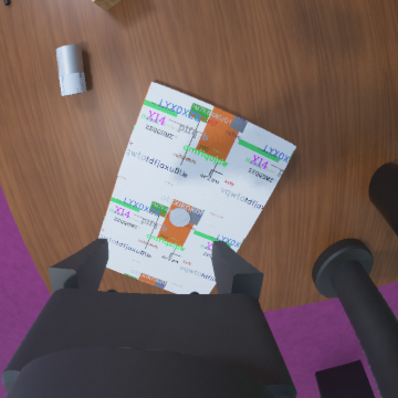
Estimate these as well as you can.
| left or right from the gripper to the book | right |
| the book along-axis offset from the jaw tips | 11.2 cm |
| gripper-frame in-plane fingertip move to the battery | left by 8.9 cm and up by 13.6 cm |
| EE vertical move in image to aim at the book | up |
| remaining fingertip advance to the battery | 9.5 cm |
